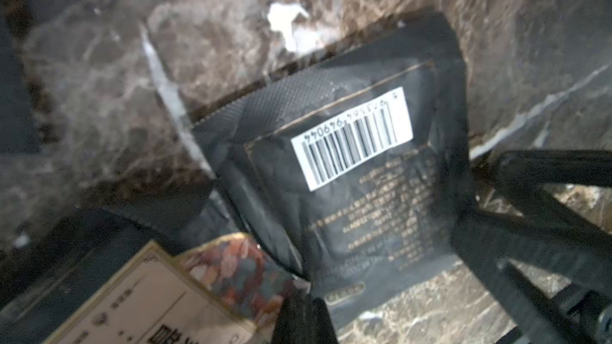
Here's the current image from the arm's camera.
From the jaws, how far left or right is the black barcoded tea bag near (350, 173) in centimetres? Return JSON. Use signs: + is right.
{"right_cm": 1.1}

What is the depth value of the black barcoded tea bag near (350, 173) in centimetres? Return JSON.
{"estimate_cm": 8.1}

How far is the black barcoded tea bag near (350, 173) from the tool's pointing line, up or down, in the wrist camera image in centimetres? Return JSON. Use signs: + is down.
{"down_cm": -4.5}

